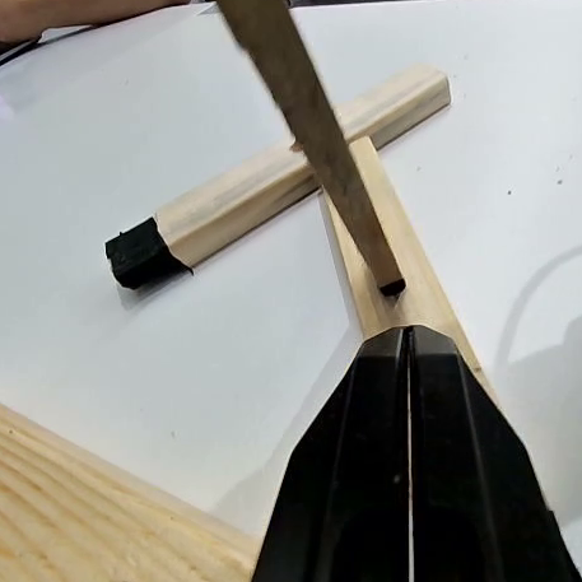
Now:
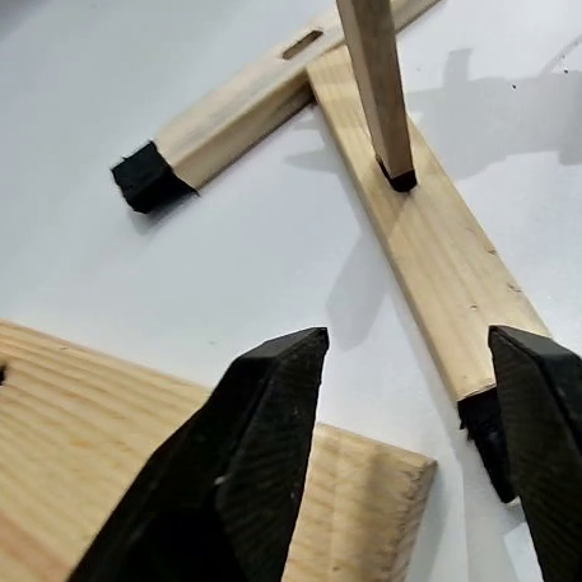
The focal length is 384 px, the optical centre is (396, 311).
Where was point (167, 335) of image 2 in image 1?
[127, 422]
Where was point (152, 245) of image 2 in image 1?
[136, 322]
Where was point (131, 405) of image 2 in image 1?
[65, 510]
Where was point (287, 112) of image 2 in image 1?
[291, 199]
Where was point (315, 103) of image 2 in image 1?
[320, 193]
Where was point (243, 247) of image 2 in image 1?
[227, 330]
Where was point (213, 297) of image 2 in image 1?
[185, 382]
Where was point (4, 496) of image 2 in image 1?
out of view
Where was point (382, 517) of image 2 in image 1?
out of view
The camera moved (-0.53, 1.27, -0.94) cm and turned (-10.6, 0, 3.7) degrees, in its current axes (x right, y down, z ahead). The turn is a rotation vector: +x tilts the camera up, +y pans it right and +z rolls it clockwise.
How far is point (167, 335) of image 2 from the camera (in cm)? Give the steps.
Same point in image 1: (127, 422)
Lens distortion: small
With the camera's turn undone = (127, 422) rotated by (10.6, 0, -3.7) degrees = (143, 364)
Disparity in y = 364 − 335 = 29 px
Pixels from centre = 364 − 311 = 53 px
Depth = (focal length × move down − pixels from centre × move ahead) / disparity = (384 × 1.27 − 53 × (-0.94)) / 29 = (487.68 − (-49.82)) / 29 = 537.5 / 29 = 18.5 cm
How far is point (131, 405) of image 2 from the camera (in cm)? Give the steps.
Same point in image 1: (65, 510)
Lens distortion: small
With the camera's turn undone = (65, 510) rotated by (10.6, 0, -3.7) degrees = (101, 446)
Disparity in y = 446 − 405 = 41 px
Pixels from centre = 446 − 311 = 135 px
Depth = (focal length × move down − pixels from centre × move ahead) / disparity = (384 × 1.27 − 135 × (-0.94)) / 41 = (487.68 − (-126.9)) / 41 = 614.58 / 41 = 15.0 cm
